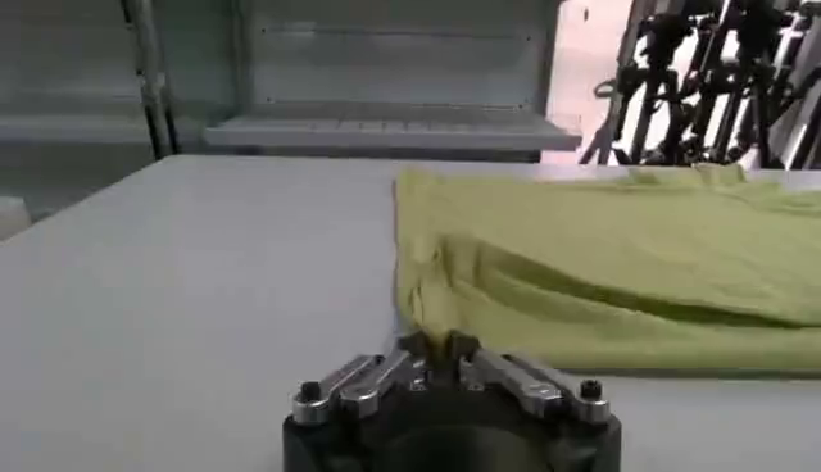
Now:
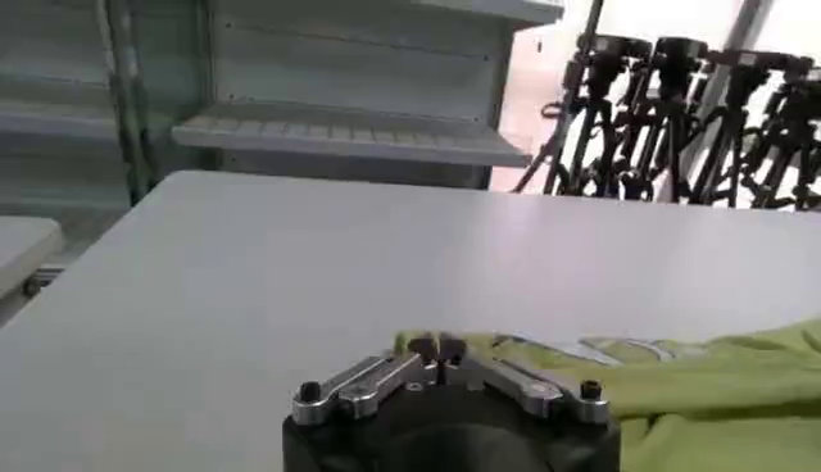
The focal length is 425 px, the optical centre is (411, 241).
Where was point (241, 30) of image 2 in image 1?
[276, 33]
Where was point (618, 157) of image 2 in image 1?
[689, 135]
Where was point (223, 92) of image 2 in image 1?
[260, 97]
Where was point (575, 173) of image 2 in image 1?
[635, 153]
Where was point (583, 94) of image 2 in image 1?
[641, 65]
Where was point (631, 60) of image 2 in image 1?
[699, 19]
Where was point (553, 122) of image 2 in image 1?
[608, 101]
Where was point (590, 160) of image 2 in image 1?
[655, 142]
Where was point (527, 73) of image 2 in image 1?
[577, 53]
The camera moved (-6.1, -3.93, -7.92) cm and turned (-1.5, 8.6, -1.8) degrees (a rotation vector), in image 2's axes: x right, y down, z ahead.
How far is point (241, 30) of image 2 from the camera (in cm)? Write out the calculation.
Same point in image 1: (276, 33)
Lens distortion: small
With the camera's turn undone = (276, 33) rotated by (1.5, -8.6, 1.8) degrees = (207, 0)
Disparity in x = 207 - 241 = -34 px
Pixels from centre = 207 - 411 = -204 px
Depth = (focal length × move right - pixels from centre × move ahead) / disparity = (425 × (-6.1) - (-204) × (-7.92)) / (-34) = (-2592.5 - 1615.68) / (-34) = -4208.18 / (-34) = 123.8 cm
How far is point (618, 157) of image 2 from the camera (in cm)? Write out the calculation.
Same point in image 1: (689, 135)
Lens distortion: small
With the camera's turn undone = (689, 135) rotated by (1.5, -8.6, 1.8) degrees = (610, 139)
Disparity in y = 139 - 157 = -18 px
Pixels from centre = 139 - 241 = -102 px
Depth = (focal length × move down - pixels from centre × move ahead) / disparity = (425 × (-3.93) - (-102) × (-7.92)) / (-18) = (-1670.25 - 807.84) / (-18) = -2478.09 / (-18) = 137.7 cm
